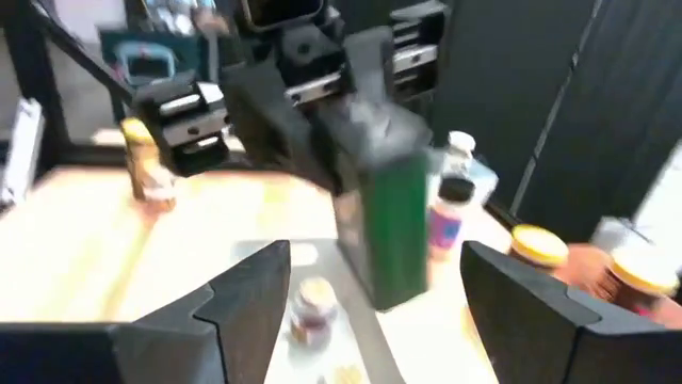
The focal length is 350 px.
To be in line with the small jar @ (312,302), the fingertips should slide 3.7 cm to the left.
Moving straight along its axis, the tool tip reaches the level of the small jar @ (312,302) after 14.7 cm.
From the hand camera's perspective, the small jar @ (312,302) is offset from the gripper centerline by 13.4 cm down.
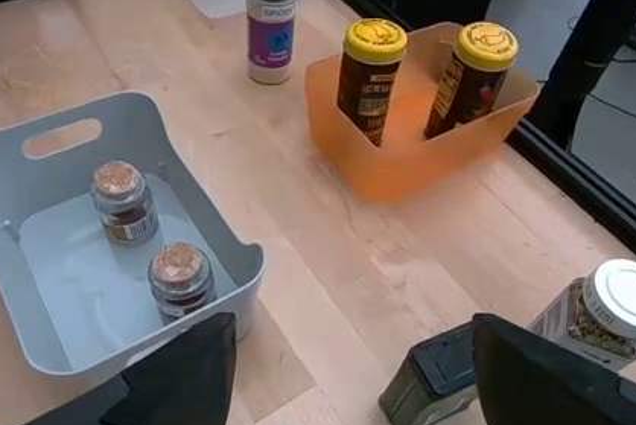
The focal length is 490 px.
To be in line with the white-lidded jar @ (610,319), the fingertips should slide 15.1 cm to the right.
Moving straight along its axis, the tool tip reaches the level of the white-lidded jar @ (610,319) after 13.5 cm.
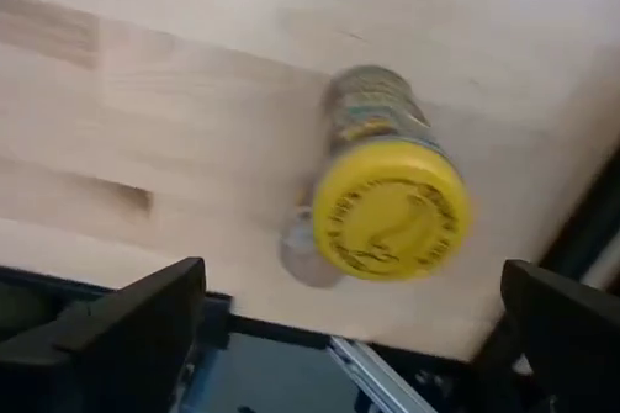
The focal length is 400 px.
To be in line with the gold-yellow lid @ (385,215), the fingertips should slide 1.0 cm to the right.
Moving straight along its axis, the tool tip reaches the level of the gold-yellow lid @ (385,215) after 1.4 cm.
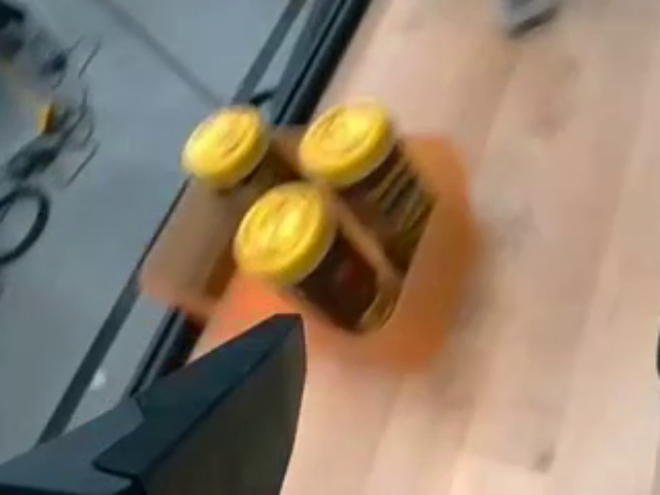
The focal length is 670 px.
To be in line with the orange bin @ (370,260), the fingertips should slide 3.4 cm to the left.
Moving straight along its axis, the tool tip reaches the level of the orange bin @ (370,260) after 23.8 cm.
